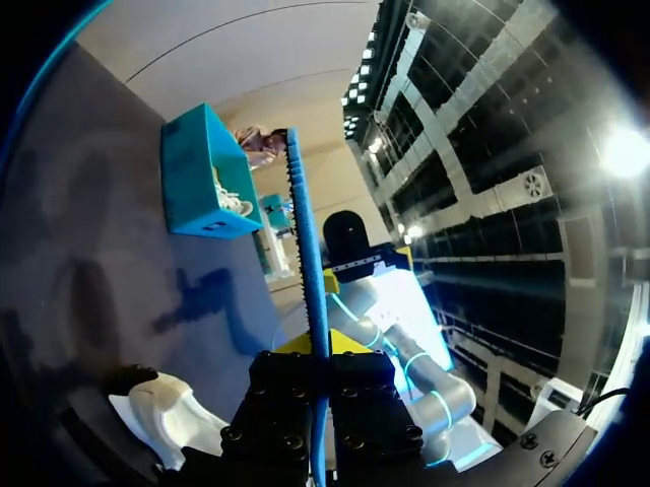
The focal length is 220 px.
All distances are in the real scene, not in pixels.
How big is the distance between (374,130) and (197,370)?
7.271m

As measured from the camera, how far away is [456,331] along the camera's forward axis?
498.7 cm

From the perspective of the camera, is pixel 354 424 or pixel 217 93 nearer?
pixel 354 424

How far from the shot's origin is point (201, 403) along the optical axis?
10.88 inches

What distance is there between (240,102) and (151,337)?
78.94 inches

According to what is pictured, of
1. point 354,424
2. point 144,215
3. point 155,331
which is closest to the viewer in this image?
point 354,424

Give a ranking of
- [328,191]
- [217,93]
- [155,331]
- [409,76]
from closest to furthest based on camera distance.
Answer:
[155,331] < [217,93] < [328,191] < [409,76]

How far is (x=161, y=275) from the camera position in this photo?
0.322m

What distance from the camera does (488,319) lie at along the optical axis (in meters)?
3.810

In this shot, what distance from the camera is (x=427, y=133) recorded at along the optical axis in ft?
13.627

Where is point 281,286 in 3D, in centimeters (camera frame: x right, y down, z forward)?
(-45.3, 42.1, 231.5)

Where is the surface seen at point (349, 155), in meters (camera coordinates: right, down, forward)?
(0.371, -1.282, 2.761)

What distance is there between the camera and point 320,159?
2.740 meters

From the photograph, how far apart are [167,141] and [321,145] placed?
265.2 cm

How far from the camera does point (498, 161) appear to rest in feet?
8.976

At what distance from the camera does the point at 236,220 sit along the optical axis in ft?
1.665

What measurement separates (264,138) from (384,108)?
5.277 m

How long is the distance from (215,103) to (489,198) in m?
4.623

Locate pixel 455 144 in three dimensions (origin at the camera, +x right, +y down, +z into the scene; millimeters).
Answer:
(2857, -2242, 3591)

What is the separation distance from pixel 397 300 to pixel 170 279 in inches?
67.88

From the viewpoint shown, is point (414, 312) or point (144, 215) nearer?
point (144, 215)

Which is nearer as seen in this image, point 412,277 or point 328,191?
point 412,277

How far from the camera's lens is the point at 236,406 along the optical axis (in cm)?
37.6
